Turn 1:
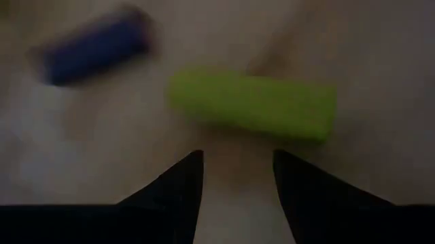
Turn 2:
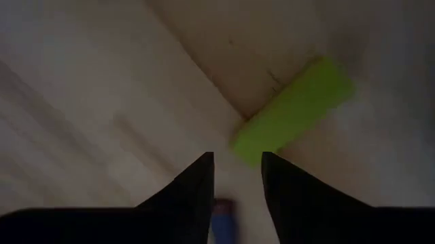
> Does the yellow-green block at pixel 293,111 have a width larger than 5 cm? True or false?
false
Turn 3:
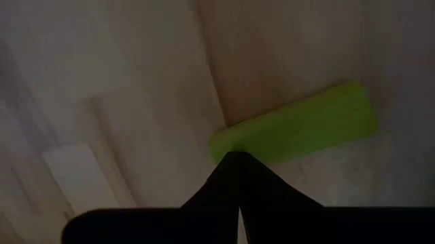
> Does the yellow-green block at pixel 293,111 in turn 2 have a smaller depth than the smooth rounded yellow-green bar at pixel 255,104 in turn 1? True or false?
false
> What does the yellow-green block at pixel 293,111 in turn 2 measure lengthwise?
approximately 7.7 cm
